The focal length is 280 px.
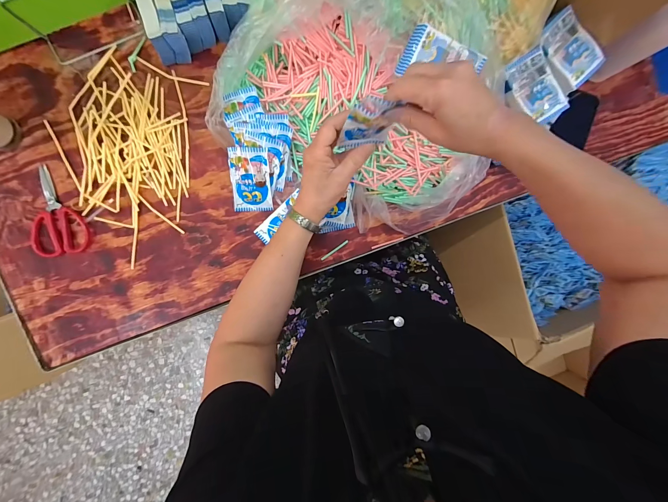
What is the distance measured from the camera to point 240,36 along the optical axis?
0.38 metres

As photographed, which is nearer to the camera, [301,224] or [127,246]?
[301,224]

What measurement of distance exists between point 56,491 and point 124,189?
55.26 inches

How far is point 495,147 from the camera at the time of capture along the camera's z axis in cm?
26.0

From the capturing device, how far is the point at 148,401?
1099 millimetres

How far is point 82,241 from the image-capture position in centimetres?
47.1

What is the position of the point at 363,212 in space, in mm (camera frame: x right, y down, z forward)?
(51, -68, 498)

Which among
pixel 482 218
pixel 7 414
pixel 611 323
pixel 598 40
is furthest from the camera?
pixel 7 414

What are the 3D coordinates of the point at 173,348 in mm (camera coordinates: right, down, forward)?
(-621, 377, 1098)

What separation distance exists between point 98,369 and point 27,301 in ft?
2.58

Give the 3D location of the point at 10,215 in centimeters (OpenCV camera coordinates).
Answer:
(-52.2, -5.7, 45.9)

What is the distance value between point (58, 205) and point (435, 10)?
65.0 cm

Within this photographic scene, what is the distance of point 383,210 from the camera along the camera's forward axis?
1.619 feet

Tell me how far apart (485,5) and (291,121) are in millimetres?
322

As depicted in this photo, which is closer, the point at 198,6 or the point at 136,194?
the point at 198,6

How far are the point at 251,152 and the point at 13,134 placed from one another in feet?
1.22

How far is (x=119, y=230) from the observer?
1.564 feet

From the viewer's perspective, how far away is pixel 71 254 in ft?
1.53

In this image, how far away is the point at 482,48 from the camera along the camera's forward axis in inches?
16.57

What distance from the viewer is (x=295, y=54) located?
1.433 feet

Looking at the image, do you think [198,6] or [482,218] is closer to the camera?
[198,6]

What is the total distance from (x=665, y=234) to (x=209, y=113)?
1.739 feet

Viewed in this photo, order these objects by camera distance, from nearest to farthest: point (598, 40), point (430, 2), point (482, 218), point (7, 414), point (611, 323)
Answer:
1. point (611, 323)
2. point (430, 2)
3. point (598, 40)
4. point (482, 218)
5. point (7, 414)
